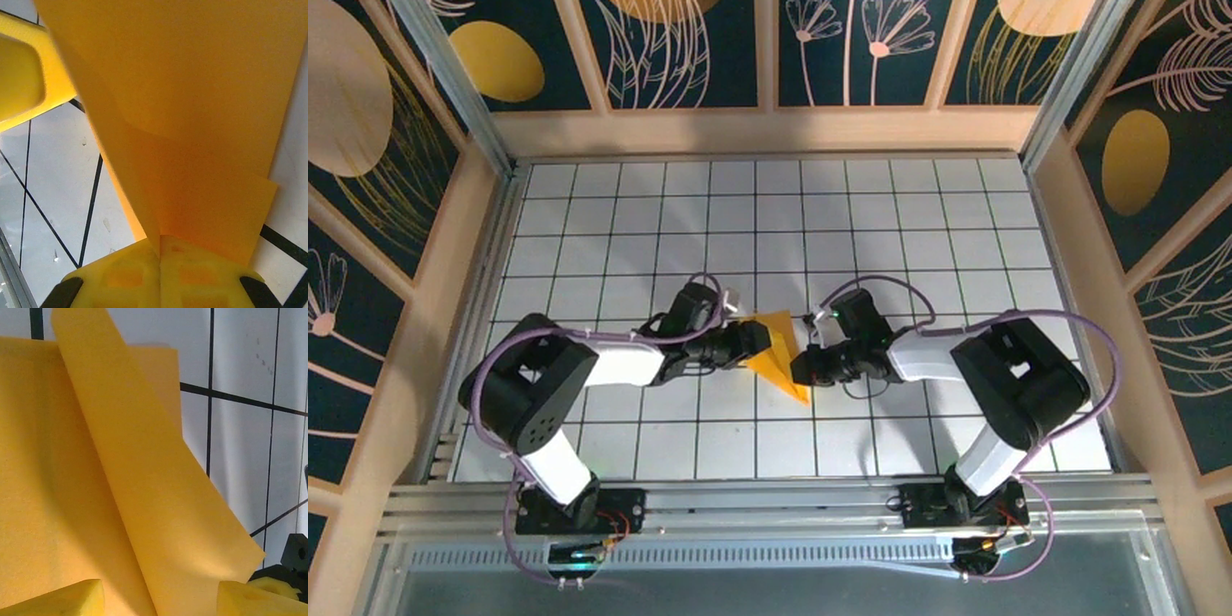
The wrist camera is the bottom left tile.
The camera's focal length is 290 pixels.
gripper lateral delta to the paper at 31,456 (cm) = 3.9 left
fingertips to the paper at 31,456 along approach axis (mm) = 14
